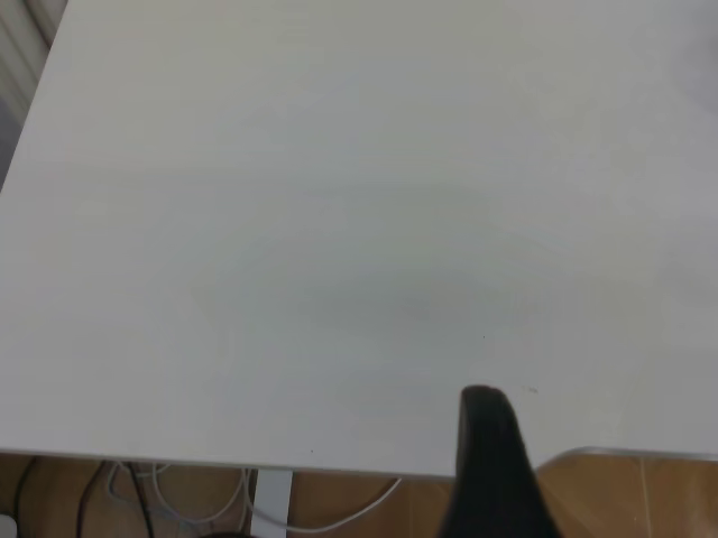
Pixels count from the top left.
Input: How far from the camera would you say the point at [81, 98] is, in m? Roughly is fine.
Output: 0.54 m
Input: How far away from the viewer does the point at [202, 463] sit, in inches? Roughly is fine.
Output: 17 in
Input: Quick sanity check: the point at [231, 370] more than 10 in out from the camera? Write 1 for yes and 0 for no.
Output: 1
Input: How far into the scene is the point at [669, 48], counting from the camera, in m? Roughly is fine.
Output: 0.55 m
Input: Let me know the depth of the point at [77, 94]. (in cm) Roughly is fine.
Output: 54 cm
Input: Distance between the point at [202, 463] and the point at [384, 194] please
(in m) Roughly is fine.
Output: 0.22 m
